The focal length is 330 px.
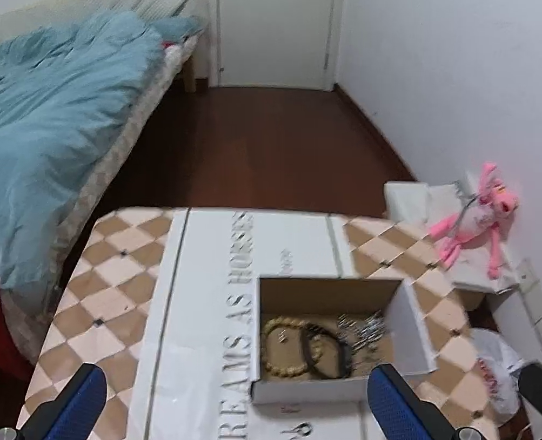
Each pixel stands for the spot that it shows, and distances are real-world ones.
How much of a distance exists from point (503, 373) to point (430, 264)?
44.6 centimetres

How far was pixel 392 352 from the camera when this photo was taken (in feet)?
1.185

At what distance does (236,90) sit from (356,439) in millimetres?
2368

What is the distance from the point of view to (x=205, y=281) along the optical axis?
42.3 centimetres

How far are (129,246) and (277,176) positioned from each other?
41.20 inches

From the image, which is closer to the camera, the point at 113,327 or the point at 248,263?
the point at 113,327

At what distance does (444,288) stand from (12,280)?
0.622m

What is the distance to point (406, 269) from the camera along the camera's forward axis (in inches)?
18.56

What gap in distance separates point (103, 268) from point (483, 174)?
3.303 ft

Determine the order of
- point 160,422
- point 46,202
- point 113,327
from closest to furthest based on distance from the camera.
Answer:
point 160,422 < point 113,327 < point 46,202

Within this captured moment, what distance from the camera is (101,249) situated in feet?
1.468

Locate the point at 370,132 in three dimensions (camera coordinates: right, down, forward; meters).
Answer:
(0.600, -0.537, 1.895)

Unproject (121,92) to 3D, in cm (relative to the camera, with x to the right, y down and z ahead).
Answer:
(-36.8, -34.4, 74.9)

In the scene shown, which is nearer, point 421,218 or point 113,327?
point 113,327

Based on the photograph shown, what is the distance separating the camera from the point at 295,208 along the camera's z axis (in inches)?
50.84

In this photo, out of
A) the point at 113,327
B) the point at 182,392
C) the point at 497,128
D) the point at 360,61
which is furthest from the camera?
the point at 360,61

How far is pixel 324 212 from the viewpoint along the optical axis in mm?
1292

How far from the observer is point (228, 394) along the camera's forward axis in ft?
1.012

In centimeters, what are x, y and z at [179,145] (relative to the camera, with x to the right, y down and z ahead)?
(-45.3, -38.7, 160.9)

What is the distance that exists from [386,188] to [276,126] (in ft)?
3.107

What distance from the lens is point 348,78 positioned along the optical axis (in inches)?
85.34

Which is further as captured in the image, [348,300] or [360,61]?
[360,61]

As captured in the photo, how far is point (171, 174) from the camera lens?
4.630ft
